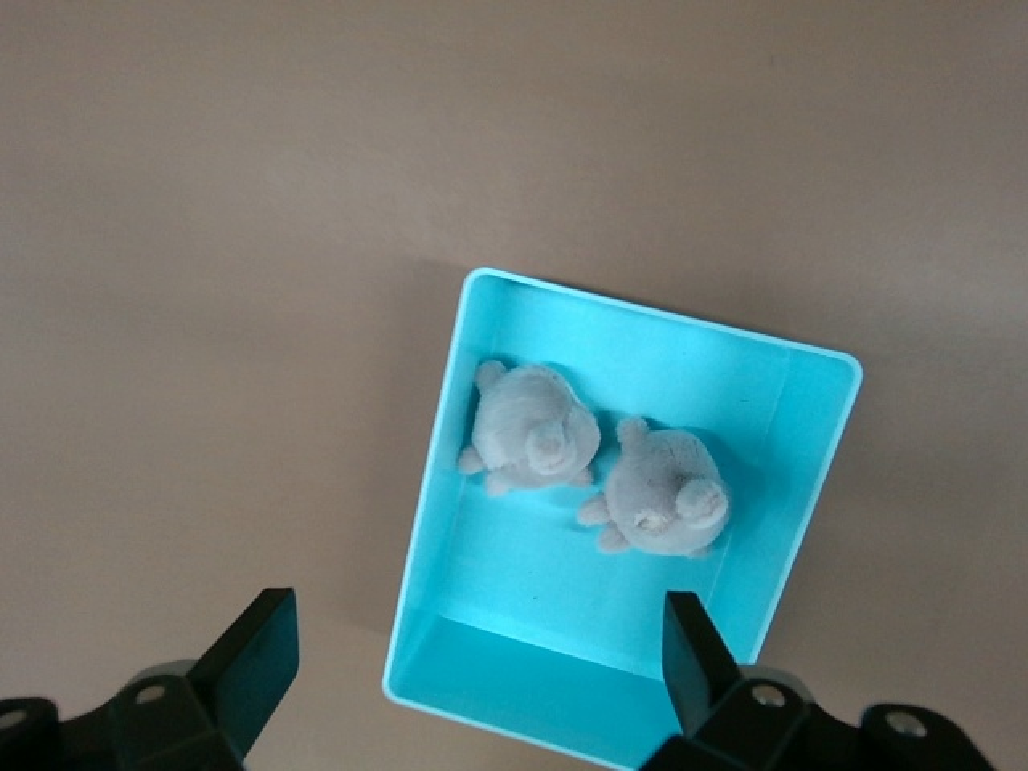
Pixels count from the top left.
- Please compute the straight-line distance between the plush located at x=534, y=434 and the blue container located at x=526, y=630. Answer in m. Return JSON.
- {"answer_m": 0.219}
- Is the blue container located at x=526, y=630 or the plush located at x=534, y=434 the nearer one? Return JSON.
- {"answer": "plush"}
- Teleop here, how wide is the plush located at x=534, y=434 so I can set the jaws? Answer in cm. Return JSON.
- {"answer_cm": 8.8}
